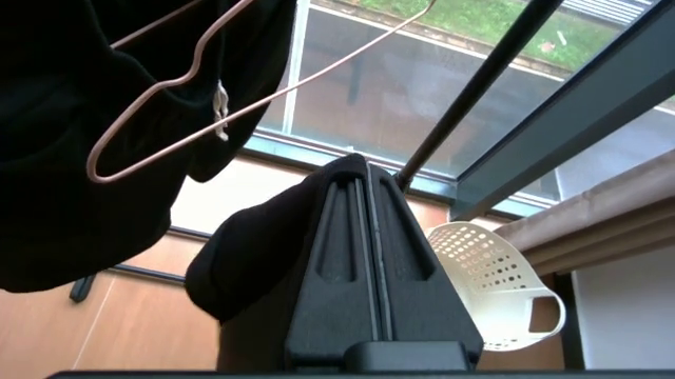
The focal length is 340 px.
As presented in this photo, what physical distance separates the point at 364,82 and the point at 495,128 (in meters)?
0.503

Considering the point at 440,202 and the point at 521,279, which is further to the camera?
the point at 440,202

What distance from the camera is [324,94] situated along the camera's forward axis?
4.016 ft

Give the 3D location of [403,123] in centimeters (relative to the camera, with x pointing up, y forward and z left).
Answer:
(24.8, 128.8, -25.4)

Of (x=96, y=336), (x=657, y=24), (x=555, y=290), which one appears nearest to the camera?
(x=657, y=24)

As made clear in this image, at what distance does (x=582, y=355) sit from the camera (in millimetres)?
1236

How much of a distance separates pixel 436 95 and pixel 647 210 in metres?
0.651

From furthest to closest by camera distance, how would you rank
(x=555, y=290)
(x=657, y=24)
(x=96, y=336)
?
(x=555, y=290), (x=96, y=336), (x=657, y=24)

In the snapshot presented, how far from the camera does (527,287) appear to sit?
1071 mm

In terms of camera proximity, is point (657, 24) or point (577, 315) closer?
point (657, 24)

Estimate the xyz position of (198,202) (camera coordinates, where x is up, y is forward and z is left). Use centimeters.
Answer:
(-5.0, 128.7, 51.7)

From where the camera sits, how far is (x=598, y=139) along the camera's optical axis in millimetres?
856

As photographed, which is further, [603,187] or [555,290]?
[555,290]

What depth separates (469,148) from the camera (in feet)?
4.419

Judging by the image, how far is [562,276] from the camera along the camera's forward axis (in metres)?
1.416

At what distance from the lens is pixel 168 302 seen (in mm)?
1127

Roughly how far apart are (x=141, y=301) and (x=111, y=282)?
12.3 centimetres

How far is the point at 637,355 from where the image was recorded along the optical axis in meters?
1.067

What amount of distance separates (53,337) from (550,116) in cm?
162.6

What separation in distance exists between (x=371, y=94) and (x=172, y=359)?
1.076 meters

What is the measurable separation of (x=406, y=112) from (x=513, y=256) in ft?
1.992

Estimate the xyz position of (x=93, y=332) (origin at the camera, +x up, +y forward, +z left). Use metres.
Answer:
(-0.442, 1.042, 0.750)

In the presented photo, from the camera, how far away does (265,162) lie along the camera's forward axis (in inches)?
56.95
